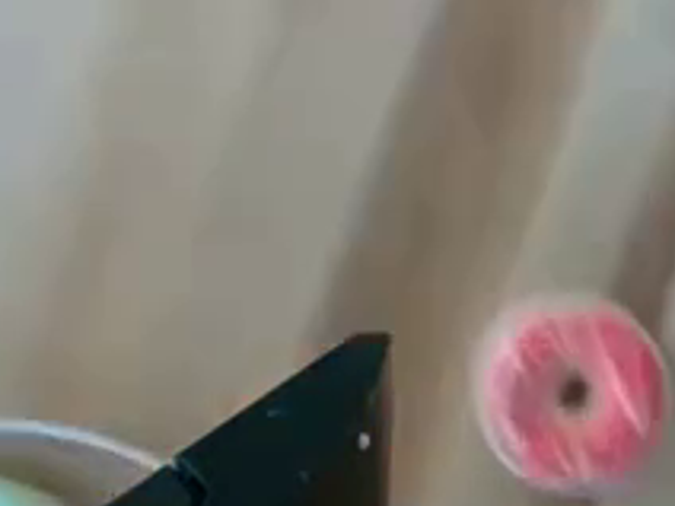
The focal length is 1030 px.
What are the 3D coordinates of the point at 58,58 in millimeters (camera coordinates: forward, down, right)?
(313, -57, -79)

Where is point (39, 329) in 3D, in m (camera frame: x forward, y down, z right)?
(0.308, 0.021, -0.082)

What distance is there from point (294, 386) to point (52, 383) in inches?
8.98

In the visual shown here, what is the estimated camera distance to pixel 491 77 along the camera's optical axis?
0.938 ft

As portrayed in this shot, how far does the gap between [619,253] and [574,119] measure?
0.129 ft

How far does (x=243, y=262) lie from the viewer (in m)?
0.297

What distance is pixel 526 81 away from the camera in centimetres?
28.4

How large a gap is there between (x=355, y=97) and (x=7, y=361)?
0.403ft

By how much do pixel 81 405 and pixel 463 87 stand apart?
13.9 cm

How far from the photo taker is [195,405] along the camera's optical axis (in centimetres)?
29.7

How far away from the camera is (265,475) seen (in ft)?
0.244

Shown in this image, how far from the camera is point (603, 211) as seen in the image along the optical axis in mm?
277

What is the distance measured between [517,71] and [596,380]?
8.9 cm

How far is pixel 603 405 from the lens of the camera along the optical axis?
0.259 meters

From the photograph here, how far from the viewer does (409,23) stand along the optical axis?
0.958 ft

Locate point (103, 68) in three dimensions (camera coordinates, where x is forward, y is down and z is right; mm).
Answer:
(310, -54, -66)

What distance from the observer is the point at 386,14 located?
0.293m

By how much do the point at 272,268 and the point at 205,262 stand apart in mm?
19
